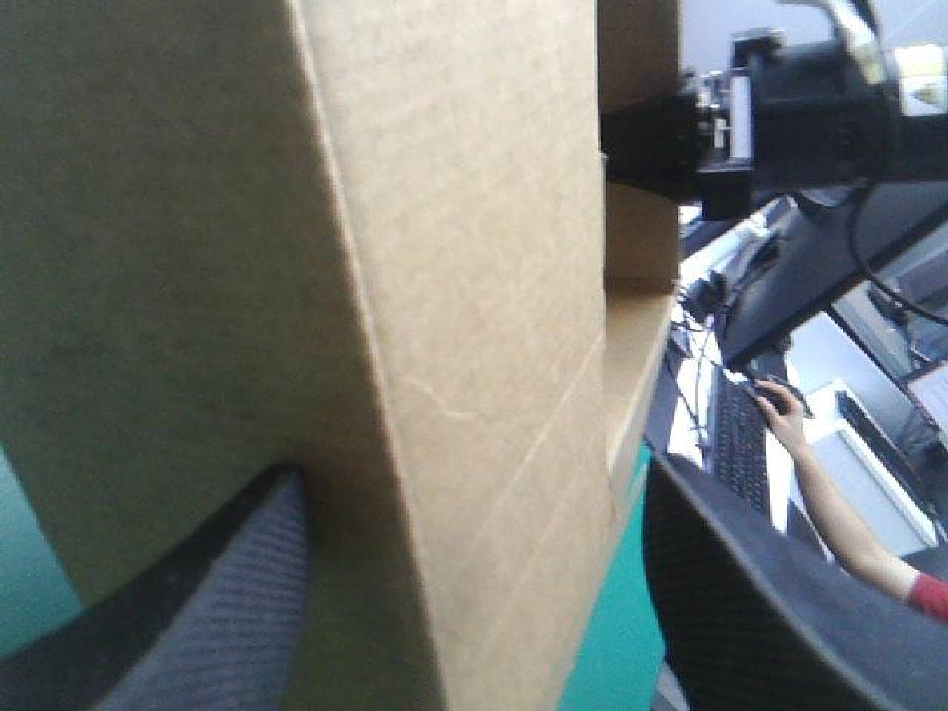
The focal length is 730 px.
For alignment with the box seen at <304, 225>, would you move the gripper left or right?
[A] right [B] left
B
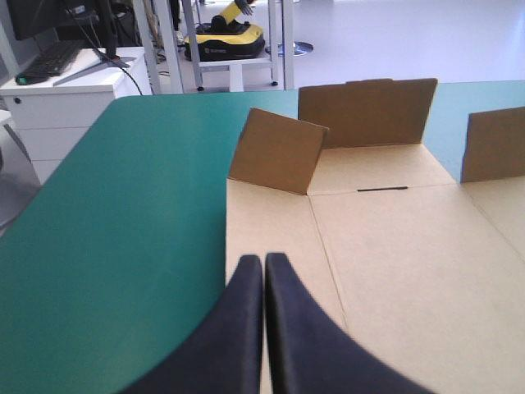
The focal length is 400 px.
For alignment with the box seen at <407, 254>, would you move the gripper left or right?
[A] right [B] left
A
